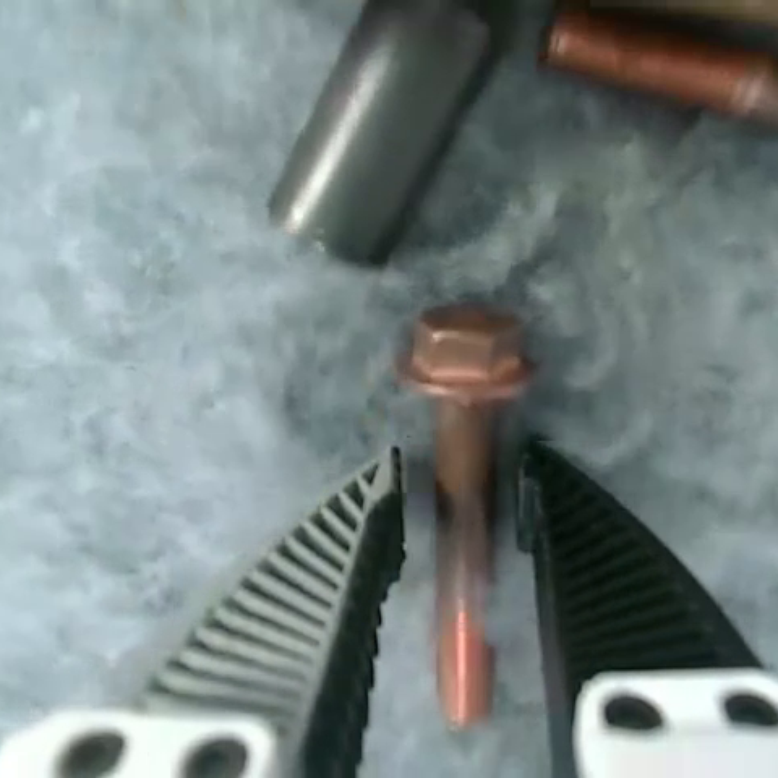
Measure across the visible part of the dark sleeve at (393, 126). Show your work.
Actual size ~ 1.7 cm
Edge pixels: (322, 89), (443, 153)
Size in the image = sqrt((443 - 322)**2 + (153 - 89)**2) = 137 px
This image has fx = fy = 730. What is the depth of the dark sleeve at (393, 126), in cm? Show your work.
Depth = focal length * actual size / size in the image = 730 * 1.7 / 137 = 9.1 cm
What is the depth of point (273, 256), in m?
0.106
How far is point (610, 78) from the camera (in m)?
0.096
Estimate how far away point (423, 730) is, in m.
0.138
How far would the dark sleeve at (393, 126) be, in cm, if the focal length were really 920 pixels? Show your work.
Depth = focal length * actual size / size in the image = 920 * 1.7 / 137 = 11.4 cm
